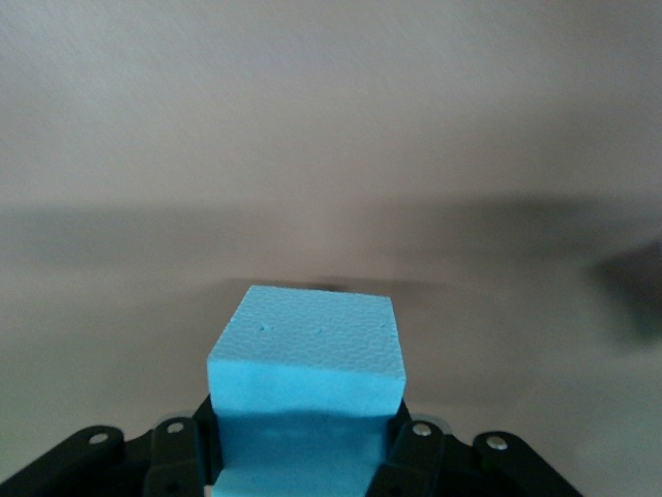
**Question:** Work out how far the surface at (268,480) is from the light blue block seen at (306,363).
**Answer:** about 47 millimeters

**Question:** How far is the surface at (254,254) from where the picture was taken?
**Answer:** about 204 millimeters

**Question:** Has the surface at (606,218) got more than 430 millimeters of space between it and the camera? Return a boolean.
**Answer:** false

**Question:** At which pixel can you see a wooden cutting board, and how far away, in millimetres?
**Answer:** can't see any wooden cutting board

